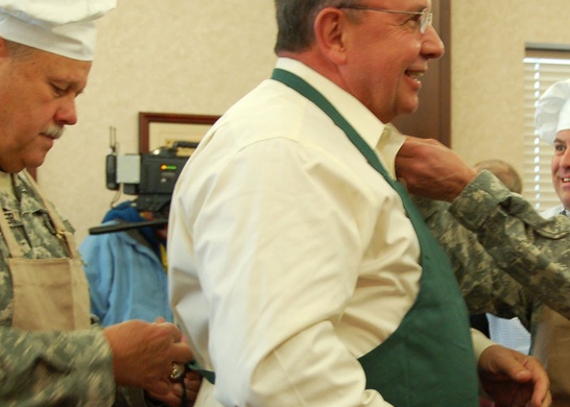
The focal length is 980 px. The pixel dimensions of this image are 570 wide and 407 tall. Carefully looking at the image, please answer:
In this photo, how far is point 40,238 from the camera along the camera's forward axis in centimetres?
166

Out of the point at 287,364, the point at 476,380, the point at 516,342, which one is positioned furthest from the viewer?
the point at 516,342

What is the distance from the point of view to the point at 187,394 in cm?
164

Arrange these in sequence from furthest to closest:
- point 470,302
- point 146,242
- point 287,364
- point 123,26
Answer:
point 123,26
point 146,242
point 470,302
point 287,364

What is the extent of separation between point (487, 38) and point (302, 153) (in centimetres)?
389

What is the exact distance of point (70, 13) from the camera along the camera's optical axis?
5.39 feet

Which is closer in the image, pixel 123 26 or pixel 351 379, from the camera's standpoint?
pixel 351 379

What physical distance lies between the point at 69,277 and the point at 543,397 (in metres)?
0.80

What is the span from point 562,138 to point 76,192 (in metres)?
2.16

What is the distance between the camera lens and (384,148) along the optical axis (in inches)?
60.3

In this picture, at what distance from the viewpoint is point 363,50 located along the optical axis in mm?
1476

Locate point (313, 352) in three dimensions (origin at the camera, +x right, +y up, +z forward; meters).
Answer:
(0.03, -0.18, 1.15)

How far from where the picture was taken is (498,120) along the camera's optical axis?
4958 millimetres

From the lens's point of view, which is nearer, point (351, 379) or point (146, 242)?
point (351, 379)

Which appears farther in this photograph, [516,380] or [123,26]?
[123,26]

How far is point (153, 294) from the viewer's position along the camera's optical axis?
367cm

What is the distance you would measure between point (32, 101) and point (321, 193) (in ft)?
2.07

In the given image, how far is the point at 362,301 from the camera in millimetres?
1321

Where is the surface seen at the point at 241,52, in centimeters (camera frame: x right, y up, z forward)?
(-20, 70, 459)

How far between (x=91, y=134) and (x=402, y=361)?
328 centimetres

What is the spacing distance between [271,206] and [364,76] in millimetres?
368

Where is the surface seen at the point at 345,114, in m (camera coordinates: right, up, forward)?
(0.09, 0.13, 1.45)

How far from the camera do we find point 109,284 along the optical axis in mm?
3692
